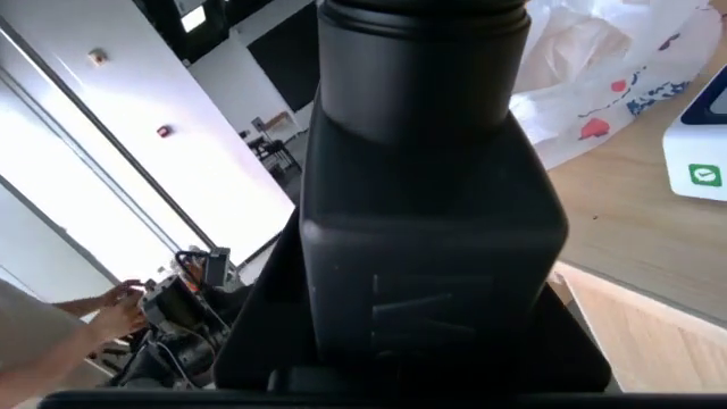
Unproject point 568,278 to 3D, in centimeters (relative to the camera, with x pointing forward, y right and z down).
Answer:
(31.9, 17.6, 6.4)

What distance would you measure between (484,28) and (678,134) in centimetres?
28.6

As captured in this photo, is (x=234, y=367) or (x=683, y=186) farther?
(x=683, y=186)

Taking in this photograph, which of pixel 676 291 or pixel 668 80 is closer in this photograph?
pixel 676 291

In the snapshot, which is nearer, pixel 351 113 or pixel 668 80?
pixel 351 113

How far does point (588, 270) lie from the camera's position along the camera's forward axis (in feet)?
0.95

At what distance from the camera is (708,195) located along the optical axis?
25.8 centimetres

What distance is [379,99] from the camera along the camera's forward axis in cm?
5.7

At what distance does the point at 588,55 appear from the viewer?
510 mm

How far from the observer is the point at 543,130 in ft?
1.02

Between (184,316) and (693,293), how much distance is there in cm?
50.3

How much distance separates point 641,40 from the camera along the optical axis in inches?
12.96

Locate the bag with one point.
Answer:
[601, 68]

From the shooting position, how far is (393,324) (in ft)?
0.20

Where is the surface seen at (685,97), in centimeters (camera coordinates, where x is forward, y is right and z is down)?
(37.3, 32.5, -11.0)

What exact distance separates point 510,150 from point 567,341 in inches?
1.59

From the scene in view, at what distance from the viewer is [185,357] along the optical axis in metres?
0.47

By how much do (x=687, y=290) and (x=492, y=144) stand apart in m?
0.26
